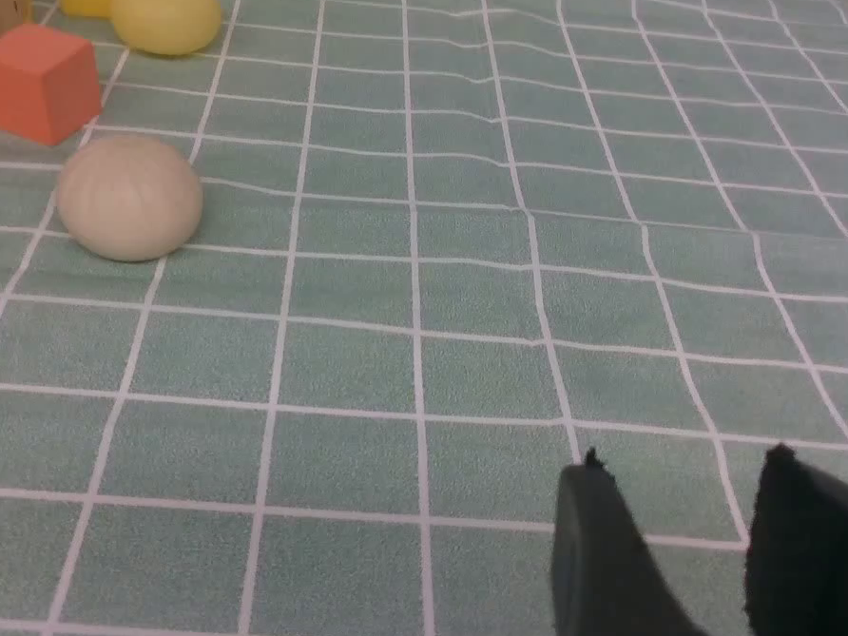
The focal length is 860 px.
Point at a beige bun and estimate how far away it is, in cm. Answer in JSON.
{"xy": [130, 199], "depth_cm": 30.5}
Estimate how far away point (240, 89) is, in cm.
42.7
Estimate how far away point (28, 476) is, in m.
0.250
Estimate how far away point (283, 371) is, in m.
0.282
